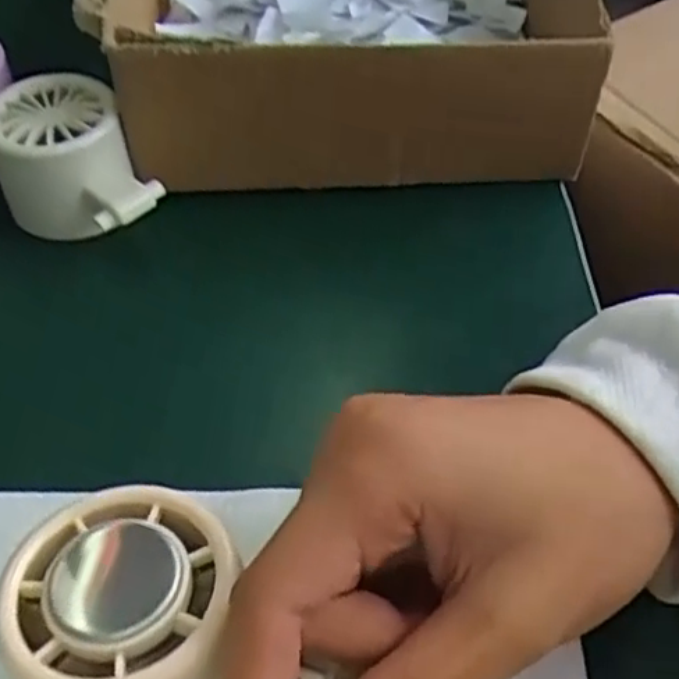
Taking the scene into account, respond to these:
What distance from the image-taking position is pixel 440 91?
0.338m

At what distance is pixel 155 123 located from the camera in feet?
1.134

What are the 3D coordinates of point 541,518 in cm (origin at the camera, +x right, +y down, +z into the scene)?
(4.6, 4.1, 19.4)

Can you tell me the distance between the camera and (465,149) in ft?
1.198

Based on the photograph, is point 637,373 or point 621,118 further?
point 621,118

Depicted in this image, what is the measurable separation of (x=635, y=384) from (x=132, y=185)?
8.59 inches

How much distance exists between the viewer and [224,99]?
0.333 metres

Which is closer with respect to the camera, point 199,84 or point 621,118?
point 199,84

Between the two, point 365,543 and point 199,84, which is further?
point 199,84

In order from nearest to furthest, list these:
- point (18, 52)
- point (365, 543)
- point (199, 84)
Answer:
point (365, 543)
point (199, 84)
point (18, 52)

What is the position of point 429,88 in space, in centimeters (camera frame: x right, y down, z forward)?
(3.5, -9.9, 33.6)

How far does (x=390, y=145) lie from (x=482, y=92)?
0.144ft

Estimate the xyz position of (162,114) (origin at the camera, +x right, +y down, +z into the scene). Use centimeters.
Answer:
(-7.0, -8.9, 34.2)

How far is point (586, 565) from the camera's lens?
197mm

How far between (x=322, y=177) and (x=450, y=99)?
0.208 feet

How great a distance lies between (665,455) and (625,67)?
29.2 centimetres

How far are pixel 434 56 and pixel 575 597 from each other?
21.2 centimetres

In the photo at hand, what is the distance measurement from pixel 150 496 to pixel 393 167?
201mm

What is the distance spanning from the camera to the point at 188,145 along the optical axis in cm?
35.4

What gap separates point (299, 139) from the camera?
350 millimetres

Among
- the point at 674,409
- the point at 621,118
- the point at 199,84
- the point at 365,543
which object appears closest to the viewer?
the point at 365,543

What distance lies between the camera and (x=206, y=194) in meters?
0.375

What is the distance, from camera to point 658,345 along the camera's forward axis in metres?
0.230
